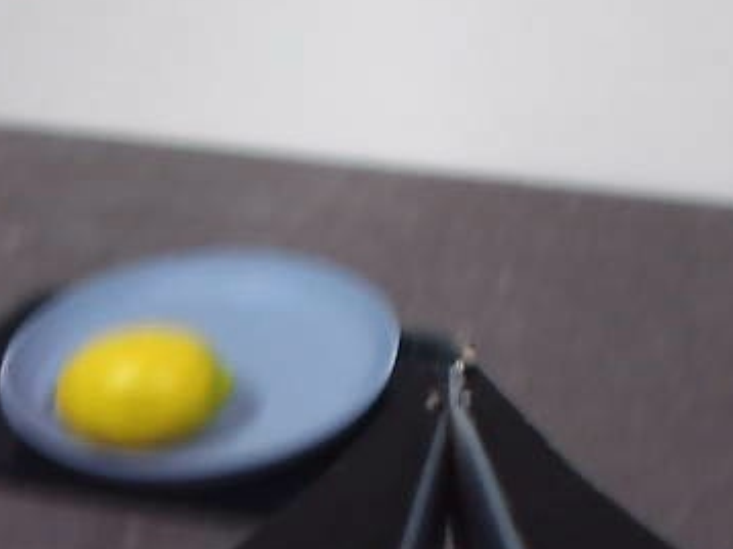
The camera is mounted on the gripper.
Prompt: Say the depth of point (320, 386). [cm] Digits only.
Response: 50.2

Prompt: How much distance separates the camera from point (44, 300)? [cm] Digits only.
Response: 59.6

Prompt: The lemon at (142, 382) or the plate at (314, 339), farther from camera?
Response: plate

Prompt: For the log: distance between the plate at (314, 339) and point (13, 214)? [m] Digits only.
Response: 0.308

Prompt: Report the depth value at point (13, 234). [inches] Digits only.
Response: 27.0

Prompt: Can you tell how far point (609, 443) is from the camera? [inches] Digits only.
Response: 18.7

